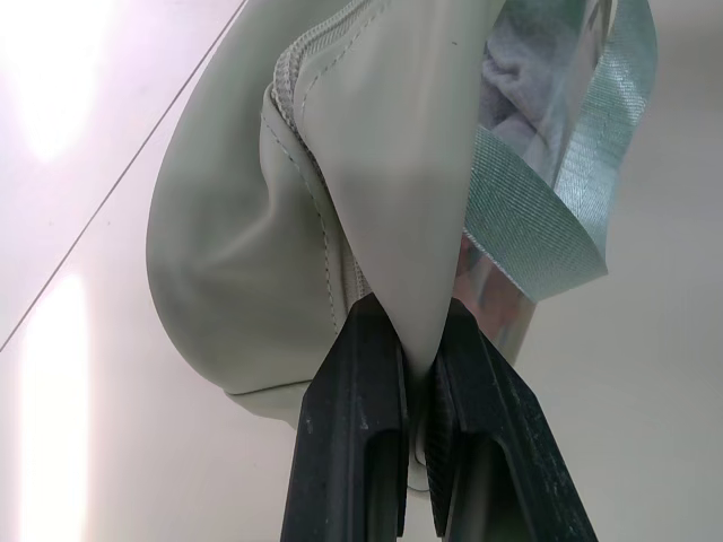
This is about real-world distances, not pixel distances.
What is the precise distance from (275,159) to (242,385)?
0.224 feet

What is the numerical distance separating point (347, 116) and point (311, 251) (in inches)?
1.11

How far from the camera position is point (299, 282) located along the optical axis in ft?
0.323

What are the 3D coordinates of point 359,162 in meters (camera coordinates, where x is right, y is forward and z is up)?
(0.000, 0.073, 0.018)

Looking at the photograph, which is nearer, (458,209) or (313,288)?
(458,209)

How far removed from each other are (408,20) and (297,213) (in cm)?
4.1

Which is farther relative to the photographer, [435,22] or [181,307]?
[181,307]

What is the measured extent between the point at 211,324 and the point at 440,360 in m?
0.061

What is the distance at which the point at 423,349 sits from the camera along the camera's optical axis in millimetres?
69

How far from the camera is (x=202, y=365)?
117 mm

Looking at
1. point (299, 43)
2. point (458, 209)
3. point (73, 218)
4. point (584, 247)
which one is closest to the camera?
point (458, 209)

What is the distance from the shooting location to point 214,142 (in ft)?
0.325

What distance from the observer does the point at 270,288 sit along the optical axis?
9.9 centimetres

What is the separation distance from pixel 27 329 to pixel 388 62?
31.2 cm

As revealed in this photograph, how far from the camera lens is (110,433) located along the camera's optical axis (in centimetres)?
23.3

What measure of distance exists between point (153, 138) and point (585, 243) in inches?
12.76

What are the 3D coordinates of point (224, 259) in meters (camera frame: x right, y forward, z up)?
(-0.030, 0.097, 0.003)

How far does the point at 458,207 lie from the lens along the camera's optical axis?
0.225ft

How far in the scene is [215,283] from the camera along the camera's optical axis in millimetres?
99

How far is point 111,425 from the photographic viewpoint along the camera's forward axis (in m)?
0.235

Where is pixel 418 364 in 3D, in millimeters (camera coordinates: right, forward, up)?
(9, 70, -14)

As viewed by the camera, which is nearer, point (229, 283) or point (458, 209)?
point (458, 209)

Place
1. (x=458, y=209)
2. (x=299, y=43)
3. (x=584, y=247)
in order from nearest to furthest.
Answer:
(x=458, y=209) → (x=299, y=43) → (x=584, y=247)
